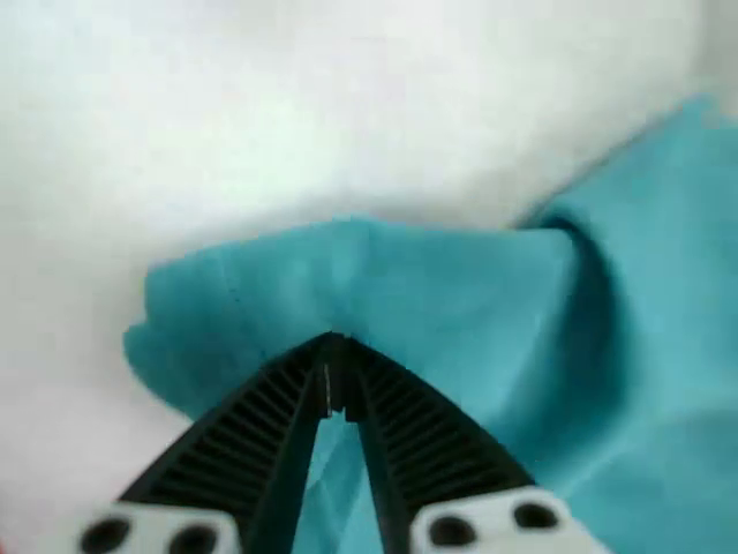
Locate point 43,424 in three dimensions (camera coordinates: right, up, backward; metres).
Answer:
(-0.097, -0.044, -0.155)

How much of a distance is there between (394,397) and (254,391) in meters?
0.029

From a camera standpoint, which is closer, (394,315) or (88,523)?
(88,523)

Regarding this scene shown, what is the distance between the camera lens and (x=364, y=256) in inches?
5.09

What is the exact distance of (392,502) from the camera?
0.271 ft

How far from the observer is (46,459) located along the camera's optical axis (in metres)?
0.160

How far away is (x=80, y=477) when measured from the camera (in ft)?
0.536

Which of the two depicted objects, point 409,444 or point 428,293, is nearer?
point 409,444

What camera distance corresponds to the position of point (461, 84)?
124 millimetres

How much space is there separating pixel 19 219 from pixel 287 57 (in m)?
0.079

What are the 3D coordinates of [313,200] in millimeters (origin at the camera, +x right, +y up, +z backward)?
(-14, 19, -134)

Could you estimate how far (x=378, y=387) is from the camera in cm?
10.6

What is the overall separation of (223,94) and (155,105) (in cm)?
1.6

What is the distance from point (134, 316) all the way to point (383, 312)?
7.0 cm

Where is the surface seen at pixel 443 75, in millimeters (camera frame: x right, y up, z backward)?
(18, 47, -123)

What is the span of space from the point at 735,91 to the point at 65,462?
0.209 m

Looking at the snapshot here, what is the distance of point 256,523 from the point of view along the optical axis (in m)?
0.076

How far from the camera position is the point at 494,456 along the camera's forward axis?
0.290 feet

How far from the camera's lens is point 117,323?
14.2 cm

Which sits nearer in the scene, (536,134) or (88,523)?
(88,523)
